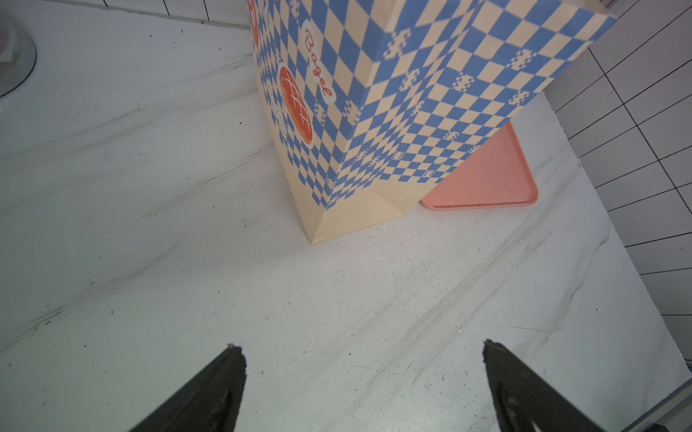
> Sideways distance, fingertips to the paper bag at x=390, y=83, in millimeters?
From here, 16 millimeters right.
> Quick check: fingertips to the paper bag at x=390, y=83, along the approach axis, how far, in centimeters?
The paper bag at x=390, y=83: 6.5 centimeters.
